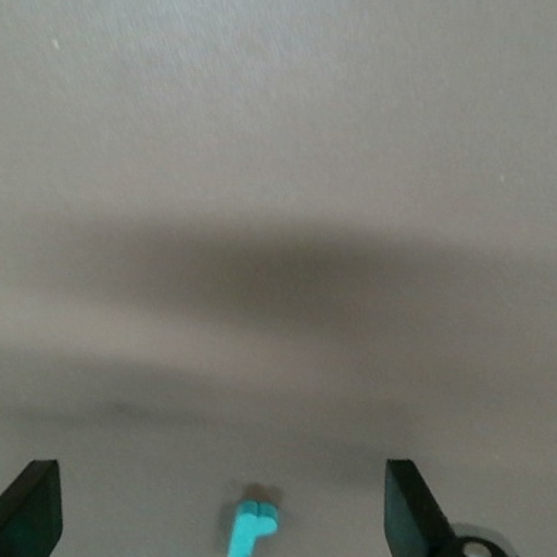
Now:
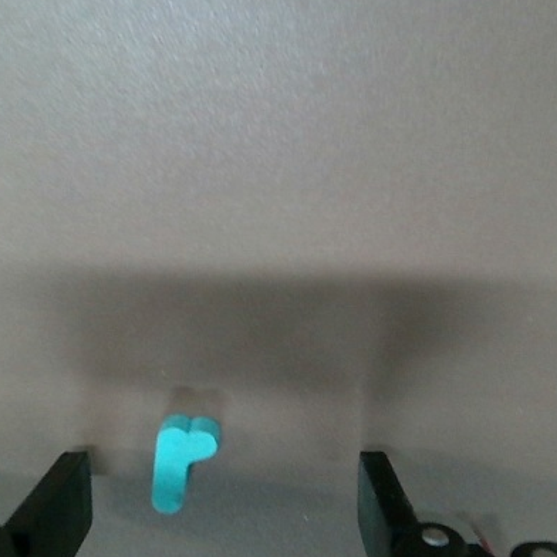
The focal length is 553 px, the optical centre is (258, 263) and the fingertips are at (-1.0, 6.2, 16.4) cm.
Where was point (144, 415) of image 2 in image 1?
[224, 500]
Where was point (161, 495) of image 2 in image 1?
[234, 554]
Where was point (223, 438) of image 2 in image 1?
[281, 520]
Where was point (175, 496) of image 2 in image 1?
[244, 555]
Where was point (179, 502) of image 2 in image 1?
out of view
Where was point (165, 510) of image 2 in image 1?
out of view
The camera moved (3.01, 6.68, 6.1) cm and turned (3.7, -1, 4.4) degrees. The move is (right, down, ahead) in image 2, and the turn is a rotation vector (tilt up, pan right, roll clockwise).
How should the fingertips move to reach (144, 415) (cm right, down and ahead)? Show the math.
Match in image 1: (224, 500)
Lens distortion: small
With the camera's turn undone = (224, 500) rotated by (-3.7, 1, -4.4) degrees = (253, 545)
Shift in y = 545 - 415 = 130 px
Pixels from centre = 545 - 263 = 282 px
Depth = (focal length * move down - pixels from centre * move ahead) / shift = (553 * 6.68 - 282 * 6.1) / 130 = (3694.04 - 1720.2) / 130 = 1973.84 / 130 = 15.2 cm
Right of the camera = (x - centre x) * depth / focal length = (144 - 258) * 15.2 / 553 = -3.1 cm
Down from the camera = (y - centre y) * depth / focal length = (415 - 263) * 15.2 / 553 = 4.2 cm
Offset = (right, down, depth) - fingertips = (-3.1, 4.2, 15.2) - (-1.0, 6.2, 16.4) = (-2.1, -2.0, -1.2) cm
Between the fingers? no
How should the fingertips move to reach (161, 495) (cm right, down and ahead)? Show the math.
Match in image 1: (234, 554)
Lens distortion: small
With the camera's turn undone = (234, 554) rotated by (-3.7, 1, -4.4) degrees = (268, 602)
Shift in x = 268 - 161 = 107 px
Pixels from centre = 268 - 258 = 10 px
Depth = (focal length * move right - pixels from centre * move ahead) / shift = (553 * 3.01 - 10 * 6.1) / 107 = (1664.53 - 61) / 107 = 1603.53 / 107 = 15.0 cm
Right of the camera = (x - centre x) * depth / focal length = (161 - 258) * 15.0 / 553 = -2.6 cm
Down from the camera = (y - centre y) * depth / focal length = (495 - 263) * 15.0 / 553 = 6.3 cm
Offset = (right, down, depth) - fingertips = (-2.6, 6.3, 15.0) - (-1.0, 6.2, 16.4) = (-1.6, 0.1, -1.4) cm
Between the fingers? yes
